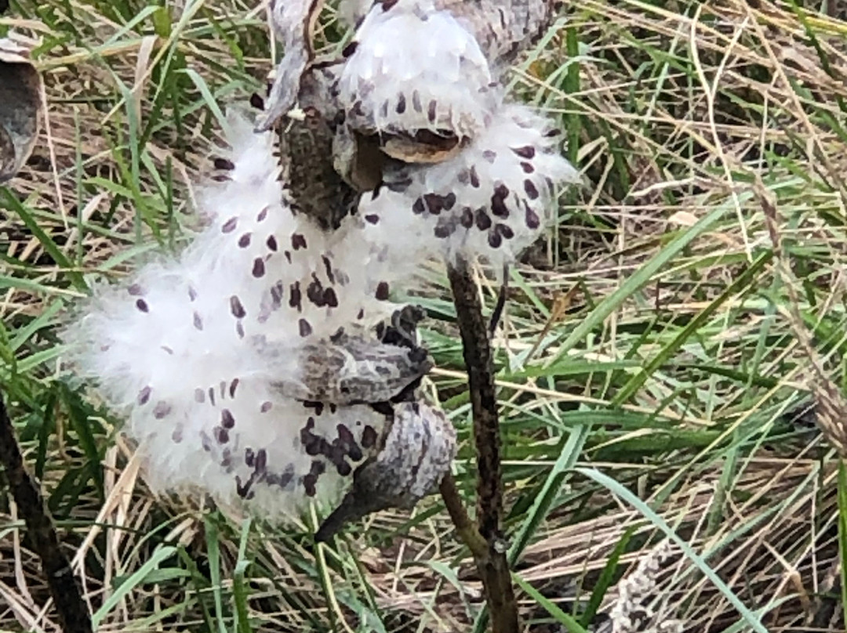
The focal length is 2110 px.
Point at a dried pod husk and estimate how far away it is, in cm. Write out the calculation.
Position in the image: (398, 465)
Edge pixels: (325, 540), (445, 417)
Size in the image = √((445 - 325)² + (540 - 417)²) = 172 px
True size ≈ 5.7 cm
Distance from the camera = focal length · true size / size in the image = 2110 · 5.7 / 172 = 69.9 cm
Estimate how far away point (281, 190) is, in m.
0.653
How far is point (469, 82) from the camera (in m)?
0.631
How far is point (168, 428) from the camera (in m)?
0.714
